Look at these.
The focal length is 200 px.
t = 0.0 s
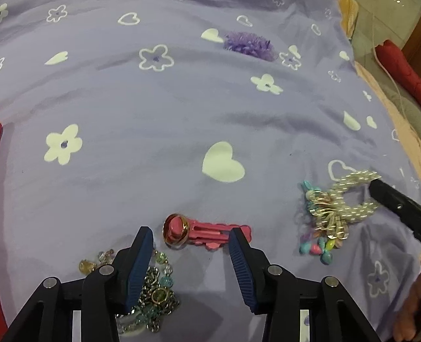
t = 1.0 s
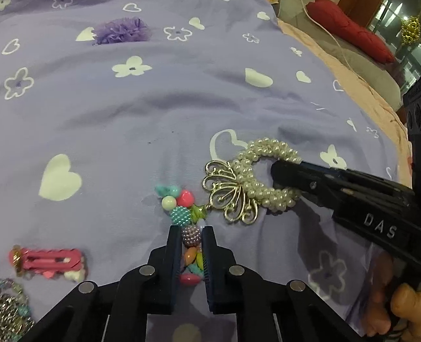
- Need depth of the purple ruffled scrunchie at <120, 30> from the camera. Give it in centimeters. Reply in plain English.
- It's roughly 18.9 centimeters from the lens.
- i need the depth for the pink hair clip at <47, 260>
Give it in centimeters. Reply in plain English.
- Approximately 8.6 centimeters.
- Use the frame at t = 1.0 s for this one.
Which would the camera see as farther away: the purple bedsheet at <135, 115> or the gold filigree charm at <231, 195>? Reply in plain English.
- The purple bedsheet, by depth.
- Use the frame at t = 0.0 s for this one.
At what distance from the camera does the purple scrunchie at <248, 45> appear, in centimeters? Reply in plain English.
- It's 24.6 centimeters away.
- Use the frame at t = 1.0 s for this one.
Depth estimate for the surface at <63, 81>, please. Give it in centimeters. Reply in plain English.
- Approximately 15.7 centimeters.
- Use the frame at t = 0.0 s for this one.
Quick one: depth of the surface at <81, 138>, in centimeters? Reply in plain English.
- 15.1 centimeters, roughly.
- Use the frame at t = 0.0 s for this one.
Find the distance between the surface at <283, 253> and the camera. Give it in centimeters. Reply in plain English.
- Approximately 14.2 centimeters.
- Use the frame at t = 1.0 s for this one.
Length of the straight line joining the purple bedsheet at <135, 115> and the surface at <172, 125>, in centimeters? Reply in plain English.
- It's about 3.4 centimeters.
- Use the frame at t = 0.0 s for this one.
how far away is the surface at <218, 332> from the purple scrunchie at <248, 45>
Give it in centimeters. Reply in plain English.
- Approximately 32.8 centimeters.
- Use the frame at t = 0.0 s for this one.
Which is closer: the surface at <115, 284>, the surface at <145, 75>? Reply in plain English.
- The closer one is the surface at <115, 284>.
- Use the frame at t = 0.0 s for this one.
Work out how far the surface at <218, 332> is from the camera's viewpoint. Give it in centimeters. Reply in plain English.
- Somewhere near 10.2 centimeters.
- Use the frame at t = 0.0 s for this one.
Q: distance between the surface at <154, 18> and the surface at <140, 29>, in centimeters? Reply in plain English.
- I'd say 4.4 centimeters.
